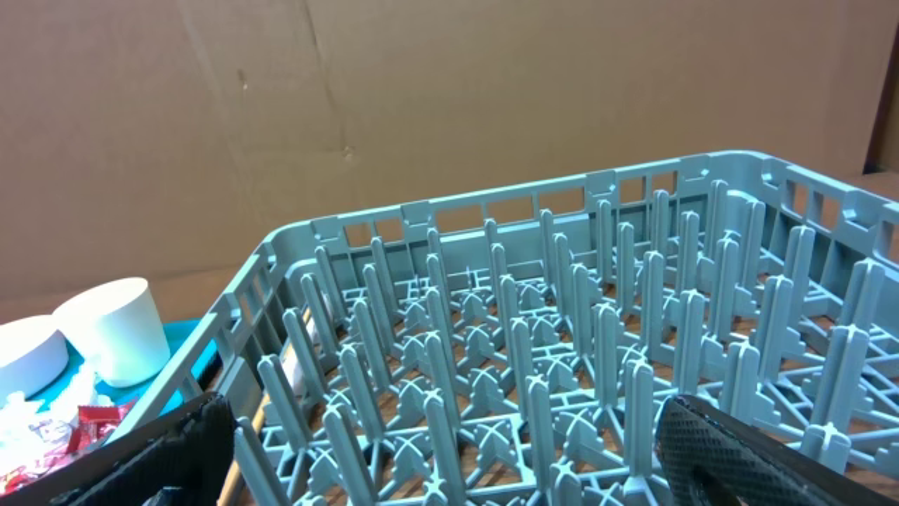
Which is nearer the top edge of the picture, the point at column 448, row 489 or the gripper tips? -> The gripper tips
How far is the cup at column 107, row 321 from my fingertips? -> Roughly 409 mm
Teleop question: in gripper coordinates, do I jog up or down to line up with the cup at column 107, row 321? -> Down
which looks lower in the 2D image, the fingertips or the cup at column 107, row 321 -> The fingertips
